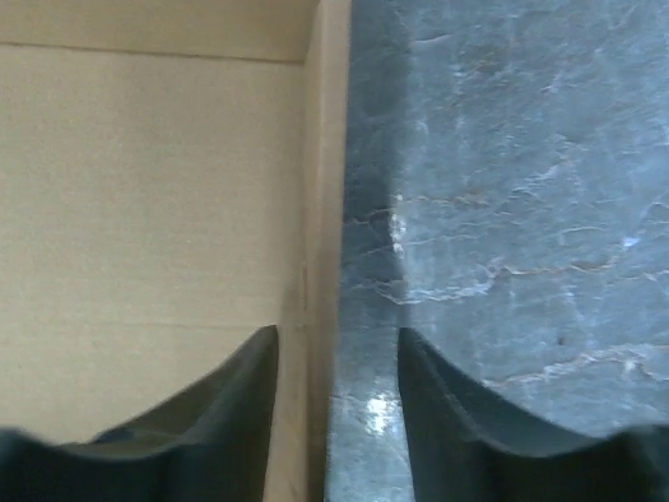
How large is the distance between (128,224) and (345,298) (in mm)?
73

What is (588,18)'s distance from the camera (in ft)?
0.504

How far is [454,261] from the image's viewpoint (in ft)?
0.545

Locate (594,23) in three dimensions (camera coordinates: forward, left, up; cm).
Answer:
(15.4, -8.0, 7.0)

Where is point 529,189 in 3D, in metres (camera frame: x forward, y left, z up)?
(0.163, -0.064, 0.020)

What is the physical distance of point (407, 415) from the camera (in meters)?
0.117

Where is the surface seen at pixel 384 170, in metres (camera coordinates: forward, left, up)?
(0.160, -0.016, 0.026)

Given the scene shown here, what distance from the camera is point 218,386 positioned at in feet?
0.322

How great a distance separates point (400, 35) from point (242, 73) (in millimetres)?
49

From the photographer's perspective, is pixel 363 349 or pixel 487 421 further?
pixel 363 349

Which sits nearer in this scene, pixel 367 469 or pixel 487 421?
pixel 487 421

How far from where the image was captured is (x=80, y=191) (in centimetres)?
15.3

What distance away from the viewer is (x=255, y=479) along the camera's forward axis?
0.102 meters

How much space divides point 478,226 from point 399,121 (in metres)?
0.043

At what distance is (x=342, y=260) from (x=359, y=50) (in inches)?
2.57

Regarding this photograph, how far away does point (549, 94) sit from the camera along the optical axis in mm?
157

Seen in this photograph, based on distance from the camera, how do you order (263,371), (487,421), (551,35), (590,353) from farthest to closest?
(590,353) > (551,35) > (263,371) > (487,421)

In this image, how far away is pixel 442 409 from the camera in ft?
0.278

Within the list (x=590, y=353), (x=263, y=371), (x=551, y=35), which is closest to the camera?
(x=263, y=371)

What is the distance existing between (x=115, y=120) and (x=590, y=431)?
19.5 centimetres

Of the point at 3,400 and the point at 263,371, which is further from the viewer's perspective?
the point at 3,400

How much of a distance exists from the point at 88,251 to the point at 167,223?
0.086 feet

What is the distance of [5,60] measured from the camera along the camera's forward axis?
146 millimetres
